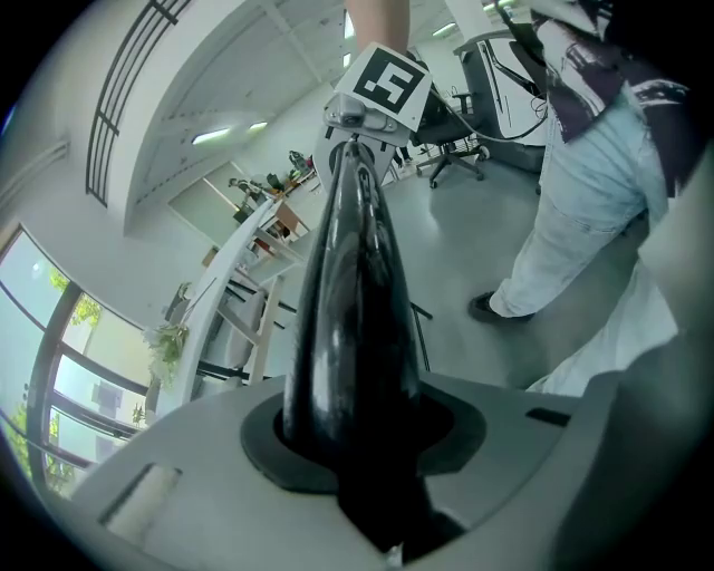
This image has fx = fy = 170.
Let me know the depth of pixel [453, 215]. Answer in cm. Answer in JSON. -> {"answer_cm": 107.3}
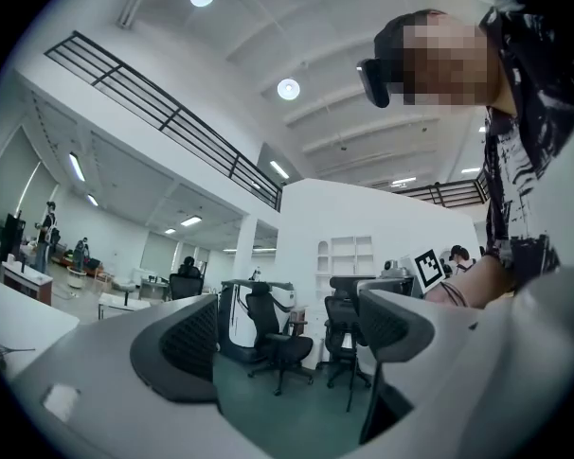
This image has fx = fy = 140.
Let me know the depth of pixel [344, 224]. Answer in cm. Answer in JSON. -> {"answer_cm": 269.1}
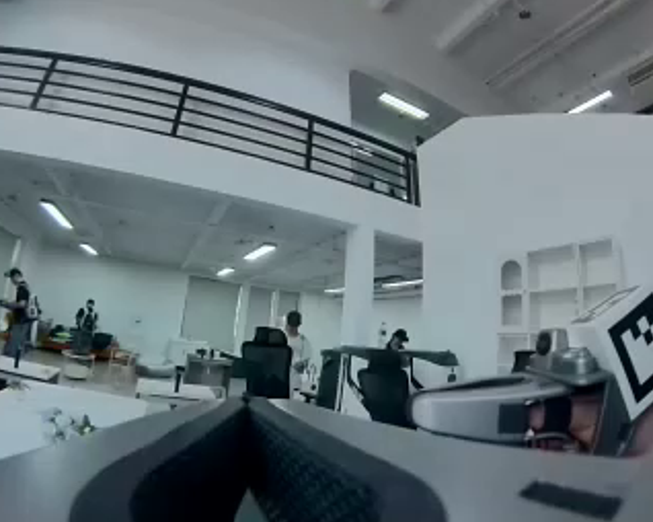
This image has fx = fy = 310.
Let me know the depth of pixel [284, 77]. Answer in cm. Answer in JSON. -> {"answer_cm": 376.4}
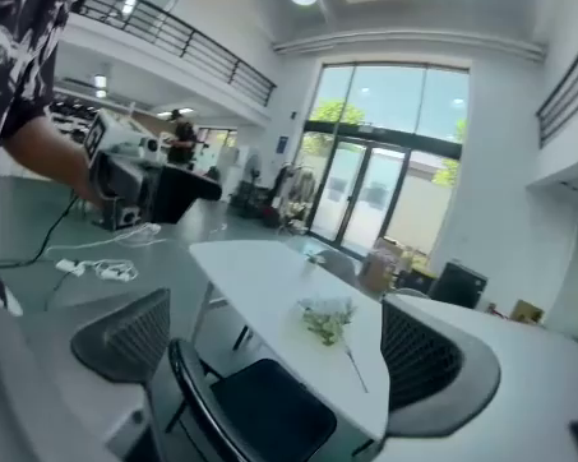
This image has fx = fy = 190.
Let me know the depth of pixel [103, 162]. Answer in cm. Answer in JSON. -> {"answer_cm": 15.5}
